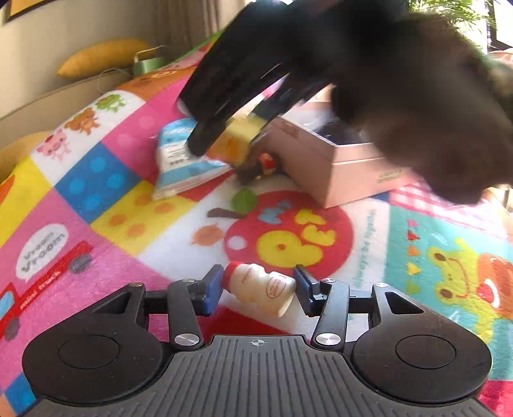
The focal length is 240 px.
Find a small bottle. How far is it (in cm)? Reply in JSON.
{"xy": [271, 291], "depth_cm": 12.1}
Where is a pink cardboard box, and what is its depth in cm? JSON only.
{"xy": [335, 174], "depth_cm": 21.8}
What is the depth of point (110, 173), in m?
0.28
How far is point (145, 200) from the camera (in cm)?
26.4
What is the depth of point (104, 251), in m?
0.20
